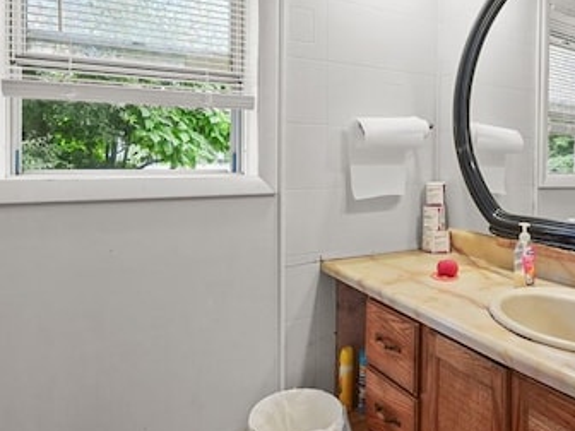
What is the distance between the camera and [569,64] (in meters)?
1.32

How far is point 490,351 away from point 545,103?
89 cm

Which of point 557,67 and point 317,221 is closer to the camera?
point 557,67

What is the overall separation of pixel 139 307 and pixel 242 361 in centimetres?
40

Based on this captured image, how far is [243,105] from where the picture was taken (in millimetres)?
1687

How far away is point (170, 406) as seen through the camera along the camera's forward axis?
172 centimetres

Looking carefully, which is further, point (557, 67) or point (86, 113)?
point (86, 113)

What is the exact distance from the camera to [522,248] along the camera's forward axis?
4.53 ft

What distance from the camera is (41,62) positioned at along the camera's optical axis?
150 cm

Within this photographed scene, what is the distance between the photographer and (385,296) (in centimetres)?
140

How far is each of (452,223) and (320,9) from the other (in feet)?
3.33

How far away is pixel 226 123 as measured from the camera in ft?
5.97

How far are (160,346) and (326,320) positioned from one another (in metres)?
0.58

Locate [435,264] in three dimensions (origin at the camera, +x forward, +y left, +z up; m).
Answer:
(1.74, -0.57, -0.18)

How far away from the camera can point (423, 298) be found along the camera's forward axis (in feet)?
4.35

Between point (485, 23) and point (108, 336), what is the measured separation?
167 centimetres

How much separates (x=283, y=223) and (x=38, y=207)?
728 millimetres

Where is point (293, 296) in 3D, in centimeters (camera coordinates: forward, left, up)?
(182, -4, -29)

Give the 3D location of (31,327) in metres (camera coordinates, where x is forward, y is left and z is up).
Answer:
(1.55, 0.70, -0.30)

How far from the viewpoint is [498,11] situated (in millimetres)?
1559

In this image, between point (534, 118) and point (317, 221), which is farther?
point (317, 221)
